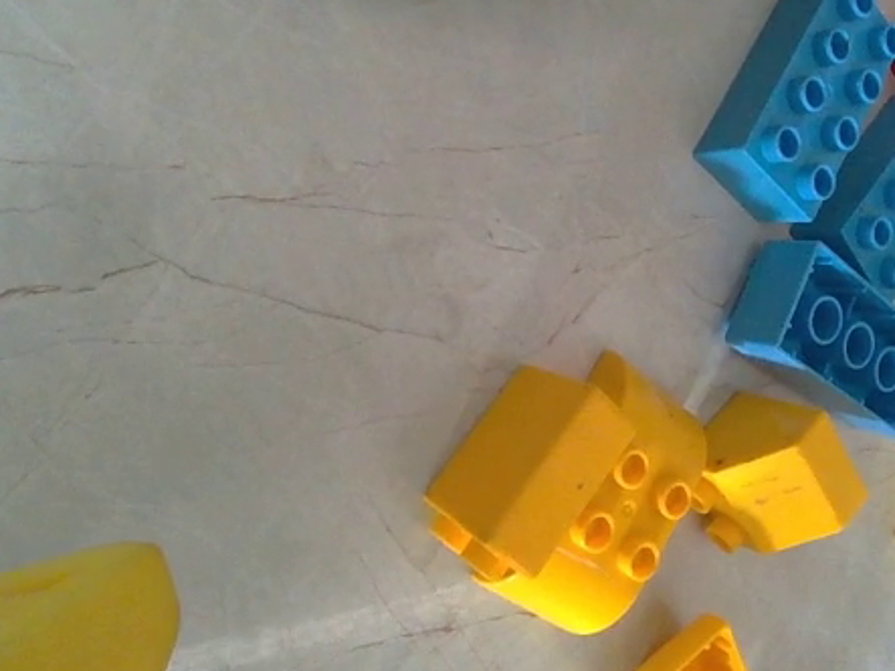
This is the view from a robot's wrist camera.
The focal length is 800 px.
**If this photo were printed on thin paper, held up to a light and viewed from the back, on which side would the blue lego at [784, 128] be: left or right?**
left

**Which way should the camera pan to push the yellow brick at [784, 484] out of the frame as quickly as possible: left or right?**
left

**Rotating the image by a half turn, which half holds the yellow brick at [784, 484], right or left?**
left

